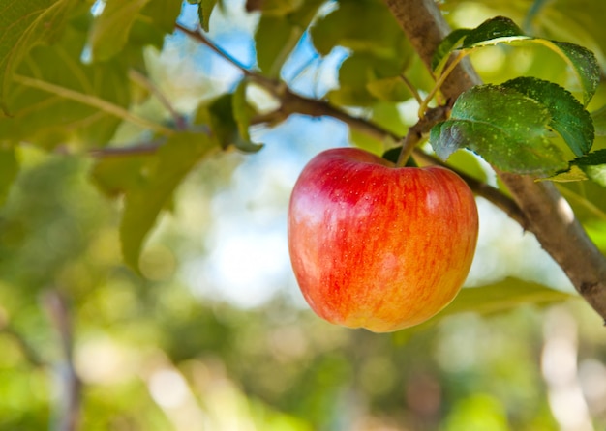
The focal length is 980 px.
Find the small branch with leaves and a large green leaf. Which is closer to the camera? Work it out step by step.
Small branch with leaves: pixel (361, 126), depth ~ 50.5 cm
Large green leaf: pixel (515, 36), depth ~ 34.2 cm
Comparison: 34.2 < 50.5
Closer to the camera: large green leaf
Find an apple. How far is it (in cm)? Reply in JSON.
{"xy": [378, 239], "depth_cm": 39.4}
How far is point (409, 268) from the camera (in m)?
0.394
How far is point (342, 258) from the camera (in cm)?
40.0
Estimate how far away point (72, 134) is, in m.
0.661
